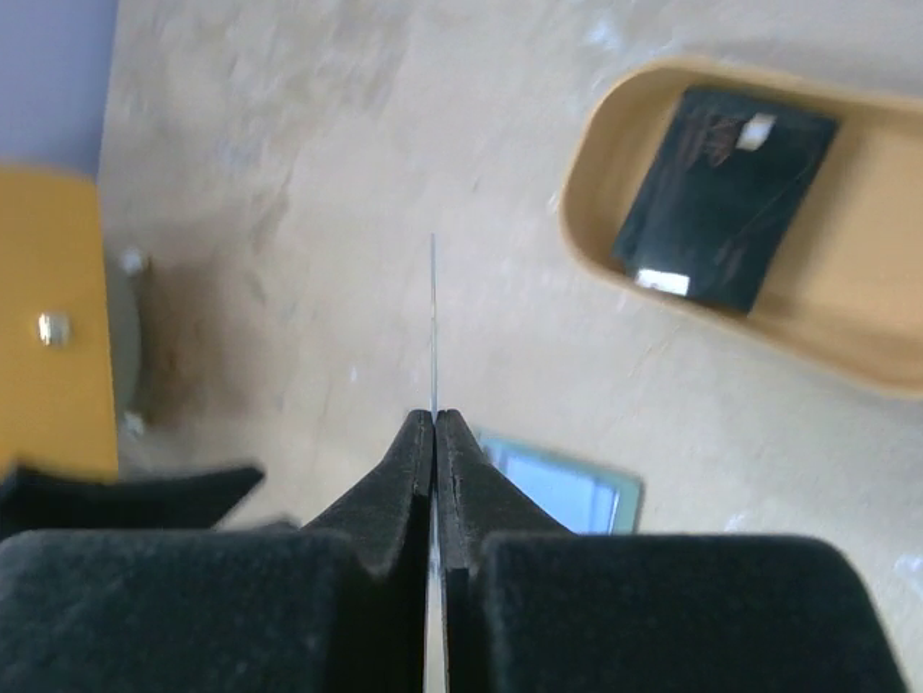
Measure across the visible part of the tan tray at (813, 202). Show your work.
Physical size: about 10.9 cm
Endpoints: (784, 348), (835, 92)
Apparent size = sqrt((835 - 784)^2 + (348 - 92)^2) = 261 px
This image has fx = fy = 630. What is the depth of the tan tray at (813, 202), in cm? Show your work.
Distance = focal length * physical size / apparent size = 630 * 10.9 / 261 = 26.3 cm
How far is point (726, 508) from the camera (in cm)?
30.6
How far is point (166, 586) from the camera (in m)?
0.032
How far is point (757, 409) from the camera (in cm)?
29.6
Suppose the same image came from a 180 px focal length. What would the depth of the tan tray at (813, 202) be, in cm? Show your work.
Distance = focal length * physical size / apparent size = 180 * 10.9 / 261 = 7.5 cm
